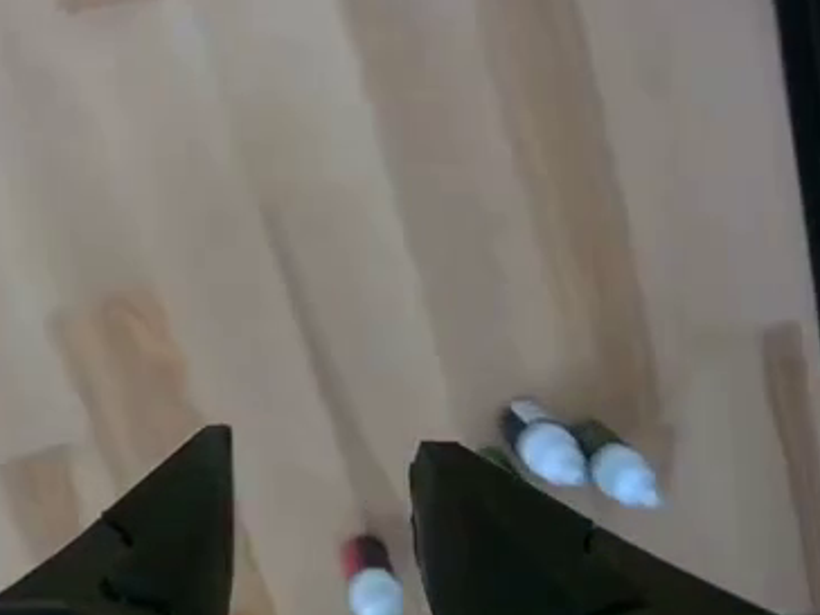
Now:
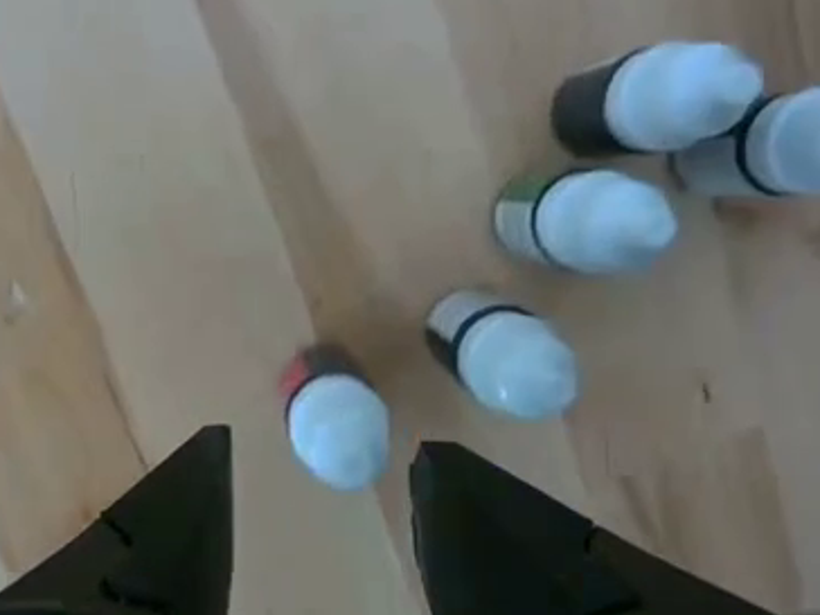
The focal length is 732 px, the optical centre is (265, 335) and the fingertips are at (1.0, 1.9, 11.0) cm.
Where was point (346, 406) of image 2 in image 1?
[382, 597]
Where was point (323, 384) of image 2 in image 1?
[370, 574]
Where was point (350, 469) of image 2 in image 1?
out of view
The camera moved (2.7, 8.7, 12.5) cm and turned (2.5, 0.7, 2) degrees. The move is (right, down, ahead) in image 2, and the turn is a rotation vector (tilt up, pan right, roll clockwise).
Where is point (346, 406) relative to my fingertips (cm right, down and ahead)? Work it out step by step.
Match in image 1: (382, 597)
Lens distortion: small
Corrected for the turn = (382, 597) rotated by (-2.5, -0.7, -2) degrees = (384, 629)
Disparity in y = 629 − 406 = 223 px
Pixels from centre = 629 − 335 = 294 px
Depth = (focal length × move down − pixels from centre × move ahead) / disparity = (732 × 8.7 − 294 × 12.5) / 223 = (6368.4 − 3675) / 223 = 2693.4 / 223 = 12.1 cm
Right of the camera = (x − centre x) × depth / focal length = (346 − 265) × 12.1 / 732 = 1.3 cm
Down from the camera = (y − centre y) × depth / focal length = (406 − 335) × 12.1 / 732 = 1.2 cm
From the fingertips = (right, down, depth) − fingertips = (1.3, 1.2, 12.1) − (1.0, 1.9, 11.0) = (0.3, -0.7, 1.1) cm
Would the fingertips close on that exact spot? maybe
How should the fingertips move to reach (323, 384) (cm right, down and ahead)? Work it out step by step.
Match in image 1: (370, 574)
Lens distortion: small
Corrected for the turn = (370, 574) rotated by (-2.5, -0.7, -2) degrees = (371, 606)
Disparity in y = 606 − 384 = 222 px
Pixels from centre = 606 − 335 = 271 px
Depth = (focal length × move down − pixels from centre × move ahead) / disparity = (732 × 8.7 − 271 × 12.5) / 222 = (6368.4 − 3387.5) / 222 = 2980.9 / 222 = 13.4 cm
Right of the camera = (x − centre x) × depth / focal length = (323 − 265) × 13.4 / 732 = 1.1 cm
Down from the camera = (y − centre y) × depth / focal length = (384 − 335) × 13.4 / 732 = 0.9 cm
From the fingertips = (right, down, depth) − fingertips = (1.1, 0.9, 13.4) − (1.0, 1.9, 11.0) = (0.1, -1.0, 2.4) cm
Would the fingertips close on that exact spot? no
